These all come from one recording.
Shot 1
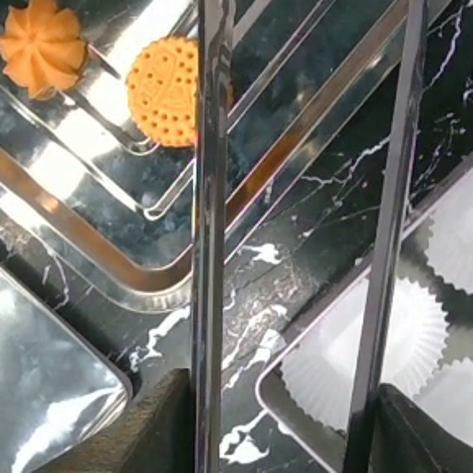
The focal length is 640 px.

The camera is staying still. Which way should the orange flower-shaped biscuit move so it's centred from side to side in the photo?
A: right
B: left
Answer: A
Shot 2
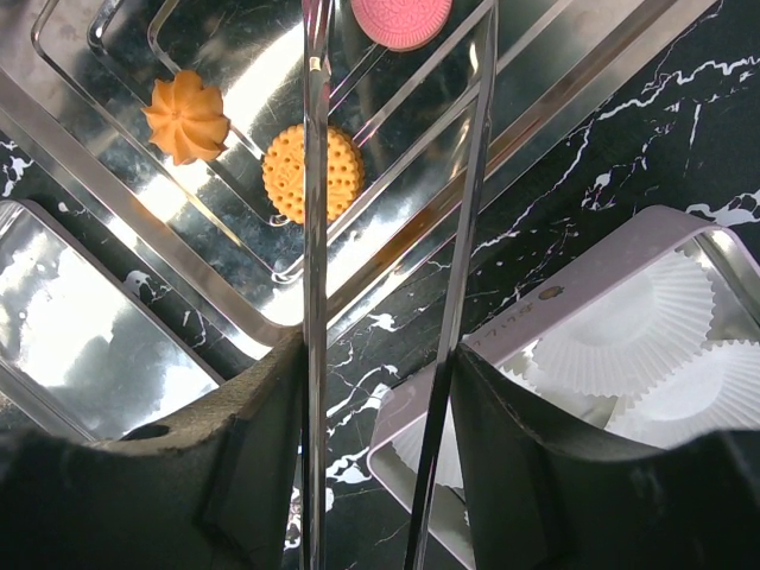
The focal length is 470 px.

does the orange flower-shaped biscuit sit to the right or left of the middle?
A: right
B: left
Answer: B
